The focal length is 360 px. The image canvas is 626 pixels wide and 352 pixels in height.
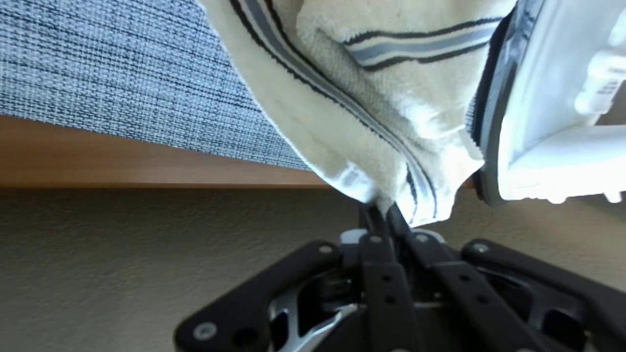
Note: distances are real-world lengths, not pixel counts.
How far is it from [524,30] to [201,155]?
234mm

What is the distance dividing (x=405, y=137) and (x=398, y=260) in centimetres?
6.1

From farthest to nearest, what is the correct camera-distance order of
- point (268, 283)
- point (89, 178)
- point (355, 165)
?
point (89, 178), point (355, 165), point (268, 283)

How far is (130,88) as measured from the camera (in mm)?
200

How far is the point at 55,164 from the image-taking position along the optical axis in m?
0.205

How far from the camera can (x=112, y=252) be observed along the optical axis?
0.242 m

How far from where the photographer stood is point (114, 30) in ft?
0.607

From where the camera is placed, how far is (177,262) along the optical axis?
0.258 m

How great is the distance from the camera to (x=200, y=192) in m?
0.247

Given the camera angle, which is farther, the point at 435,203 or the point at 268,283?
the point at 435,203

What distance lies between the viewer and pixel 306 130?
0.154 meters

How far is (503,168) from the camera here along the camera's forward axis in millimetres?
294

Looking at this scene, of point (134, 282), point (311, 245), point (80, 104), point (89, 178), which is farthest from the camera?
point (134, 282)

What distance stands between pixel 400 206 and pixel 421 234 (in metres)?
0.036

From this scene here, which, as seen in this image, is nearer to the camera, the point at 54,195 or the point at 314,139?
the point at 314,139

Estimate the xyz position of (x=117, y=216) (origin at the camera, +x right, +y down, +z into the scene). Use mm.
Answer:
(-129, 25, 233)

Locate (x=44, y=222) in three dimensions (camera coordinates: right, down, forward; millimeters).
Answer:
(-164, 27, 217)

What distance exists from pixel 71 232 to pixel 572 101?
349 mm

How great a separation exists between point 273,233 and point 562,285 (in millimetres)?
213

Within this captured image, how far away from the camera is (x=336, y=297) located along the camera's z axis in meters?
0.123

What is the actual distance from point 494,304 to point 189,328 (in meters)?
0.073

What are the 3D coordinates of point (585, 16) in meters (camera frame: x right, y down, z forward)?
(0.175, -0.104, 0.232)
